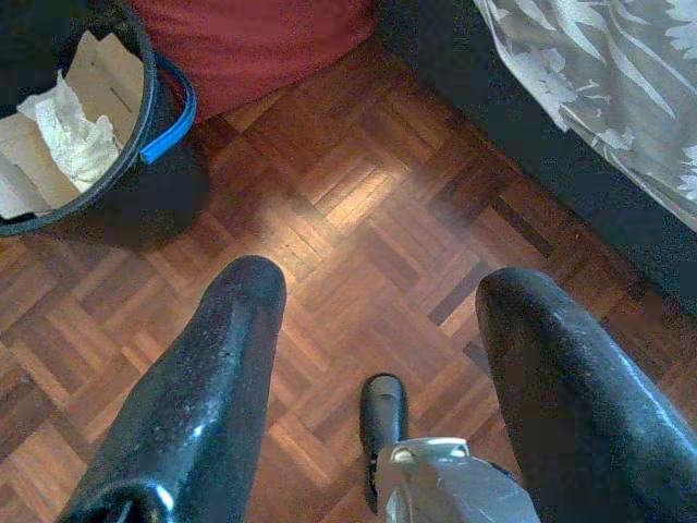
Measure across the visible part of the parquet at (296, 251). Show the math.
Physical size ≈ 58.7 cm
Endpoints: (252, 103), (360, 462)
Apparent size = sqrt((360 - 252)^2 + (462 - 103)^2) = 375 px
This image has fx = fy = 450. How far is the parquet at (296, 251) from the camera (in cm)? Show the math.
Distance = focal length * physical size / apparent size = 450 * 58.7 / 375 = 70.4 cm
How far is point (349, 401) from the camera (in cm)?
65.9
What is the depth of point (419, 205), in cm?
70.0
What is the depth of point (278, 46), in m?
0.629
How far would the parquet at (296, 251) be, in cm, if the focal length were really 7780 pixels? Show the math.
Distance = focal length * physical size / apparent size = 7780 * 58.7 / 375 = 1217.8 cm
